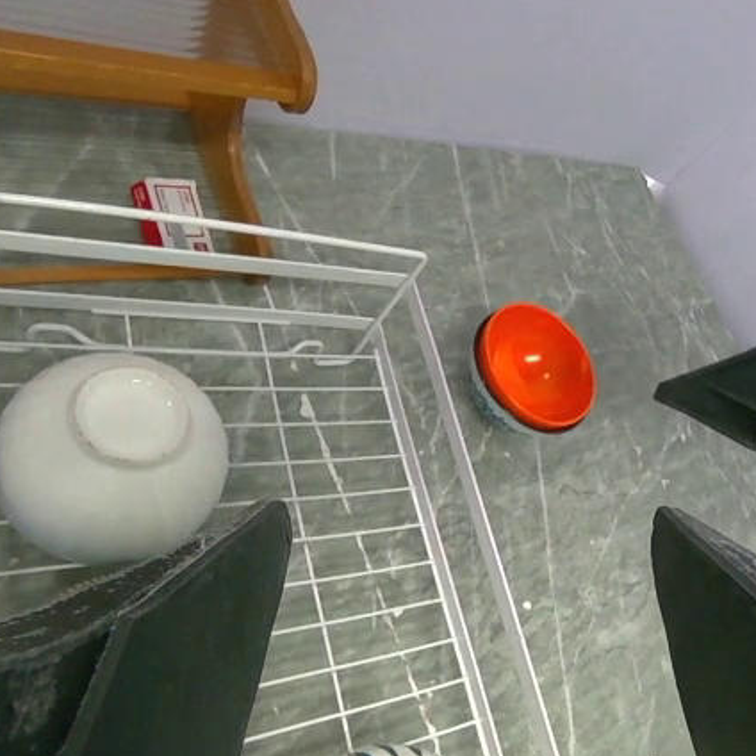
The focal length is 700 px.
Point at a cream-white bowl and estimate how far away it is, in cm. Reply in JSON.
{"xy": [111, 453], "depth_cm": 32.8}
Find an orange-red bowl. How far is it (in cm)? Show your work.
Location: (534, 368)
Edges: (489, 320), (586, 417)
Size in the image = sqrt((586 - 489)^2 + (417 - 320)^2) = 137 px
Physical size ≈ 11.5 cm
Distance = focal length * physical size / size in the image = 700 * 11.5 / 137 = 58.8 cm
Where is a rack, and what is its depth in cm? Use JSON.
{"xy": [462, 453], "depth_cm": 49.5}
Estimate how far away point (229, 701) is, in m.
0.122
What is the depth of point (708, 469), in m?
0.751
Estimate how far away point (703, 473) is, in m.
0.744
